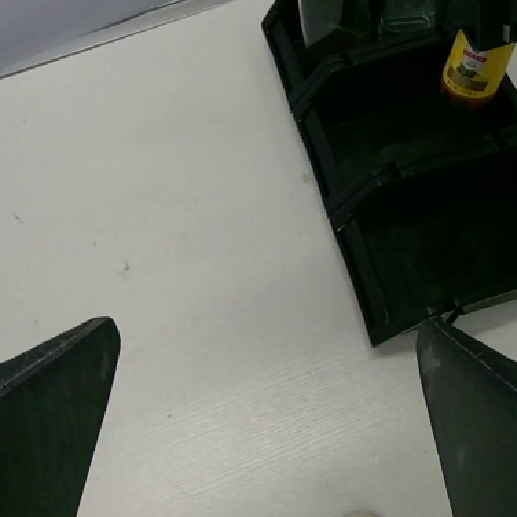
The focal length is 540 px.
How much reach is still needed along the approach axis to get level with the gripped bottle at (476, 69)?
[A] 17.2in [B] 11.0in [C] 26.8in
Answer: B
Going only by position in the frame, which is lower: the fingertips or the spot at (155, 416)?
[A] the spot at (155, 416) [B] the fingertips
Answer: A
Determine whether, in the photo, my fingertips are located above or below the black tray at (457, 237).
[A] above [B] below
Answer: B
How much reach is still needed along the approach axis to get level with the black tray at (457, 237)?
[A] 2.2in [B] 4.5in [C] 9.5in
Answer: C
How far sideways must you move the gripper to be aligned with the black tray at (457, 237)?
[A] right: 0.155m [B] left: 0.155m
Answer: A
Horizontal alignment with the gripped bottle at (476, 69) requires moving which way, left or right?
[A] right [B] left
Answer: A
